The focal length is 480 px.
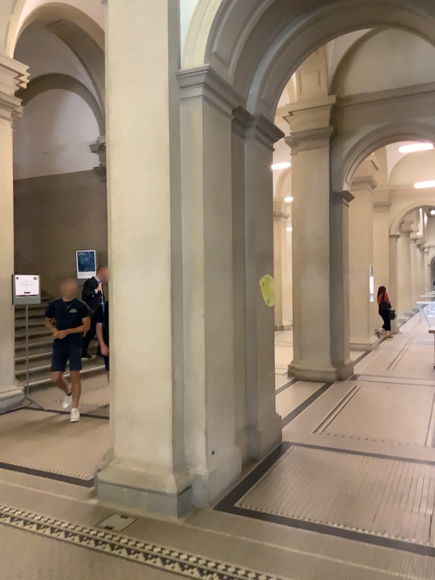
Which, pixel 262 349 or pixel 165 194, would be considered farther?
pixel 262 349

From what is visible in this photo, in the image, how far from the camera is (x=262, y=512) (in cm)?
342

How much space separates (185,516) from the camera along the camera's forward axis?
3.37 meters

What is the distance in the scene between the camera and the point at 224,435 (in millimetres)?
3855

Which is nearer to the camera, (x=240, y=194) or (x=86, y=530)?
(x=86, y=530)

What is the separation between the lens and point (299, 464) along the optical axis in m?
4.33

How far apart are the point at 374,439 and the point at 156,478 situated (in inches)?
96.3

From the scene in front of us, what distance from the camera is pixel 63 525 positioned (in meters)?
3.24

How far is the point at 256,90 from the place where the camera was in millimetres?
4492

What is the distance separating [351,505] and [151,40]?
12.1ft

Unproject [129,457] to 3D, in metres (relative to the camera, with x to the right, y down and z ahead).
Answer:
(-0.66, 1.31, 3.63)

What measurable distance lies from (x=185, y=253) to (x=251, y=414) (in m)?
1.85

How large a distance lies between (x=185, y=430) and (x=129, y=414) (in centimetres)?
44

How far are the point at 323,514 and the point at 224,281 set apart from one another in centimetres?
185

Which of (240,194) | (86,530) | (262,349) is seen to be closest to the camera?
(86,530)

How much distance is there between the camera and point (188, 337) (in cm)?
362

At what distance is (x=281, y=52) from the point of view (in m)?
4.52

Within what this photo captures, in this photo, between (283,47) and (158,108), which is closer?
(158,108)

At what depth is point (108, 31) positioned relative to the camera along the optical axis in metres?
3.71

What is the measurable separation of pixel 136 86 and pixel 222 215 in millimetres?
1170

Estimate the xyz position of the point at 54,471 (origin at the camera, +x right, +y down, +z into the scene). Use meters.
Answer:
(-1.42, 1.64, 4.21)

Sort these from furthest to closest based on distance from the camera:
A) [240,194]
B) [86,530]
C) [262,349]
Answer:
1. [262,349]
2. [240,194]
3. [86,530]

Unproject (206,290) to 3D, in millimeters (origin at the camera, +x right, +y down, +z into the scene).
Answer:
(-81, 49, 3740)
